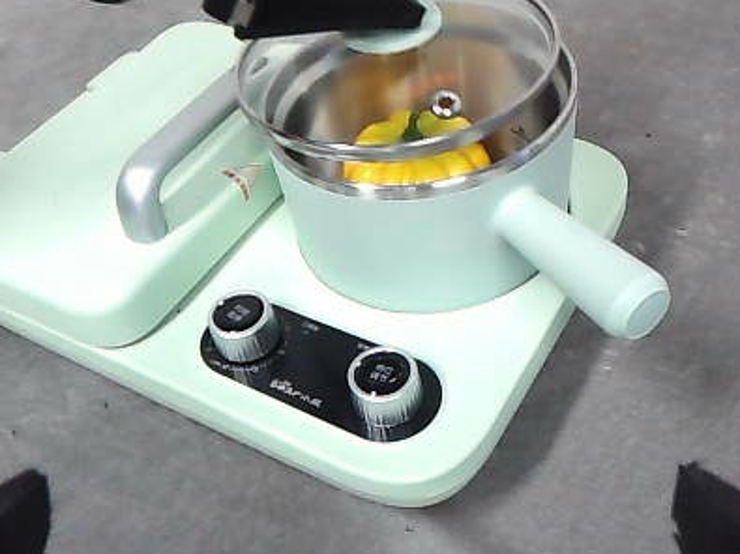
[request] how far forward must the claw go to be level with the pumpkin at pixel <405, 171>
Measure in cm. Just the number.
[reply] 26.7
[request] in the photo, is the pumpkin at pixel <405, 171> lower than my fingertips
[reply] no
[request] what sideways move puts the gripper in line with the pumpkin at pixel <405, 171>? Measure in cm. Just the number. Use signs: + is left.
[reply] -2.0
